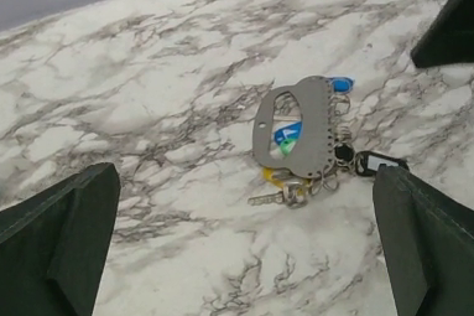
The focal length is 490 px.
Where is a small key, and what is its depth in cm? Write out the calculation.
Location: (364, 159)
Edges: (355, 164), (407, 164)
Apparent span = 407 − 355 = 52 px
Real span ≈ 4.9 cm
Distance = focal length × real span ÷ apparent span = 490 × 4.9 ÷ 52 = 46.2 cm
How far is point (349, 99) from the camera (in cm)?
53.1
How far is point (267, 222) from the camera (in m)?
0.425
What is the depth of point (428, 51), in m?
0.304
